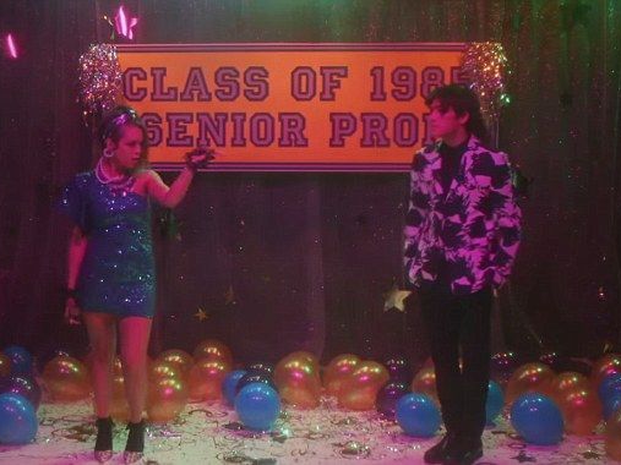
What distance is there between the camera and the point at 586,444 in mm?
4187

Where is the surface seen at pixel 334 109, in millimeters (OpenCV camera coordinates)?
(149, -751, 5387)

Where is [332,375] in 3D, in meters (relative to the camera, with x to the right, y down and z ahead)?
(0.12, 0.79, 4.87)

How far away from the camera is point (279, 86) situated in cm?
540

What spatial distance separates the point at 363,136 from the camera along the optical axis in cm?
540

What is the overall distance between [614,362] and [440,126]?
2.06 m

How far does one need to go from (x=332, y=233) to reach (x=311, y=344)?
0.72 m

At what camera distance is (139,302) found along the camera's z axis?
3.73 m

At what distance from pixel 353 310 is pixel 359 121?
1.20m

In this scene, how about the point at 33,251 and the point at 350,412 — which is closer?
the point at 350,412

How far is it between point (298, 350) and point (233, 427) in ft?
4.18

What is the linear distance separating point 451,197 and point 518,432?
51.0 inches

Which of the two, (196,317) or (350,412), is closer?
(350,412)

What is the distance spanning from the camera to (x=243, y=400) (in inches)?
167

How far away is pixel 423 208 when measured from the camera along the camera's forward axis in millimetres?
3753

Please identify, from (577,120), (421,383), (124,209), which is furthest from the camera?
(577,120)

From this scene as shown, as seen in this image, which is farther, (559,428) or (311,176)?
(311,176)

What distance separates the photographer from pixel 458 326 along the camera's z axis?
3.71 metres

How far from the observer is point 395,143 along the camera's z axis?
5404 millimetres

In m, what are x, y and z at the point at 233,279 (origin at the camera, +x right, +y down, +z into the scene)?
(-0.50, 0.30, 5.67)

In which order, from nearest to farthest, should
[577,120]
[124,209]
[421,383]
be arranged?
[124,209] < [421,383] < [577,120]

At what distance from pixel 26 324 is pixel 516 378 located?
3065mm

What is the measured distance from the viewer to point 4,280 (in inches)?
222
